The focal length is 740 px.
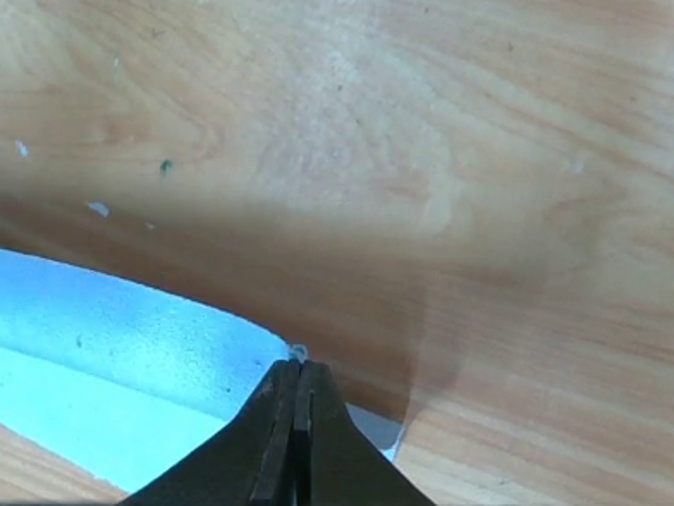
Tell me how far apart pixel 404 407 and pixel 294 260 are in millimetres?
48

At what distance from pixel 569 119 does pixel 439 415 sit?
81mm

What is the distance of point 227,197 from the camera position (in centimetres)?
18.4

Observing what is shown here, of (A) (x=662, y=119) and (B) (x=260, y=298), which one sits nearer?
(A) (x=662, y=119)

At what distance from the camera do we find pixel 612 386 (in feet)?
0.56

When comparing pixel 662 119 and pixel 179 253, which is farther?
pixel 179 253

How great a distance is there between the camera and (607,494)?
0.594 ft

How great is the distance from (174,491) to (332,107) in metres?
0.10

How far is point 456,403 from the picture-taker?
0.18 m

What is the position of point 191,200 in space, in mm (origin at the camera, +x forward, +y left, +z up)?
(188, 37, 13)

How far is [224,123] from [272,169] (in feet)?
0.05

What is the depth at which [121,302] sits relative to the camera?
178 millimetres

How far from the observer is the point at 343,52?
16.1 centimetres

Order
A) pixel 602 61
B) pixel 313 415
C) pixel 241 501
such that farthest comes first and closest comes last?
1. pixel 602 61
2. pixel 313 415
3. pixel 241 501

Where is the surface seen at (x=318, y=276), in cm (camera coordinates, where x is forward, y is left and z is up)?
(18.4, 0.4, -0.6)

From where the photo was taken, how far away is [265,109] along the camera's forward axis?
0.17m

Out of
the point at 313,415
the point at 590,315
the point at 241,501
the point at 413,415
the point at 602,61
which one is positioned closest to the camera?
the point at 241,501

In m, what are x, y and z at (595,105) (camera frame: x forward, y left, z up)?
(0.148, -0.051, 0.029)

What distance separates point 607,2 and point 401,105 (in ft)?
0.15

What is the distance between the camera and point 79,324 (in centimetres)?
17.7

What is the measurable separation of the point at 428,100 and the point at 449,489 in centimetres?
10.4

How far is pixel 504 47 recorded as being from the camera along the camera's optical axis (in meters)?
0.15
